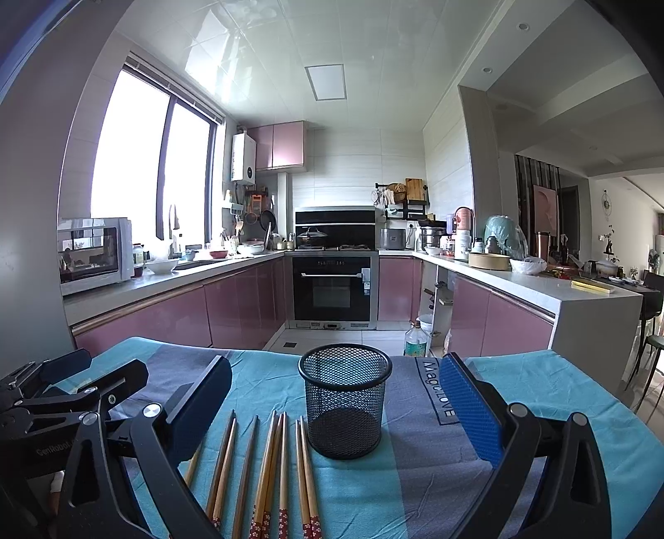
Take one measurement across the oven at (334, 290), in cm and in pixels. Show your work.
Actual size ≈ 88.4 cm
Endpoints: (286, 290), (377, 290)
Apparent size = 377 - 286 = 91 px
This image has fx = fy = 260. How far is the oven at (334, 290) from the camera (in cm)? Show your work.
Depth = focal length * actual size / apparent size = 260 * 88.4 / 91 = 252.6 cm
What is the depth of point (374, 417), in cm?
21.7
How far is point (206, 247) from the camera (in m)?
2.164
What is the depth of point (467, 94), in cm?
135.7
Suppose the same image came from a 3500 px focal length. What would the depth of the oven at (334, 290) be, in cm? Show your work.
Depth = focal length * actual size / apparent size = 3500 * 88.4 / 91 = 3400.0 cm
